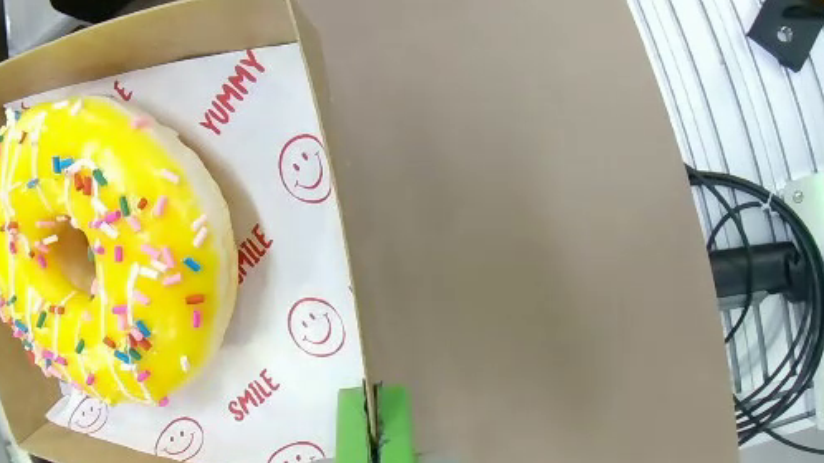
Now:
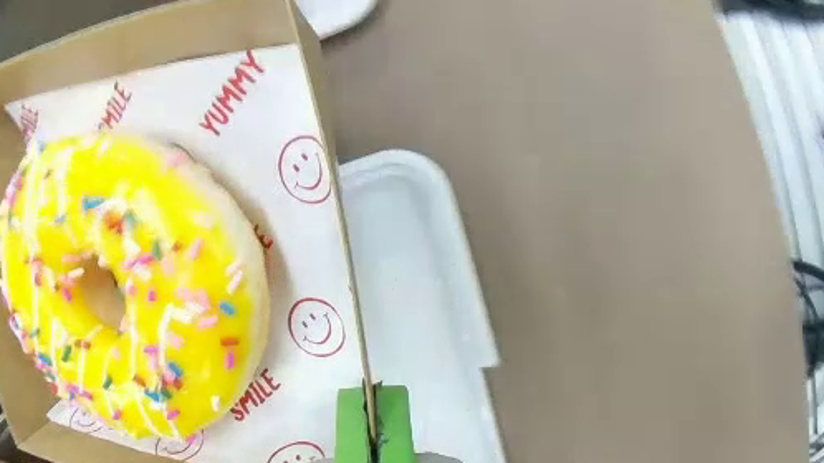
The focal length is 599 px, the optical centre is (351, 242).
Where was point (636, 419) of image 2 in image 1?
[503, 336]
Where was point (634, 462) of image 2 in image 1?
[506, 388]
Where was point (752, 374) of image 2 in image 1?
[643, 284]
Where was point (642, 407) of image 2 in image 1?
[509, 322]
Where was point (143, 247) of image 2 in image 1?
moved
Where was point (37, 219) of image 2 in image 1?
moved
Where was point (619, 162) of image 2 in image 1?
[463, 46]
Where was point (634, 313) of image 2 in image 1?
[490, 210]
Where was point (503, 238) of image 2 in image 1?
[344, 135]
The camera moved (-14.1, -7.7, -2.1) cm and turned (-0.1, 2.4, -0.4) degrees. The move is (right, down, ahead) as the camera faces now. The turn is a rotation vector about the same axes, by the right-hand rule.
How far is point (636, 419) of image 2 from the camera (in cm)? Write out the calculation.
In image 1: (503, 336)
Lens distortion: too large to triangulate
Estimated depth ≈ 43.3 cm
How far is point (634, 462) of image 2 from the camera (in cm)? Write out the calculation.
In image 1: (506, 388)
Lens distortion: too large to triangulate
Estimated depth ≈ 43.5 cm
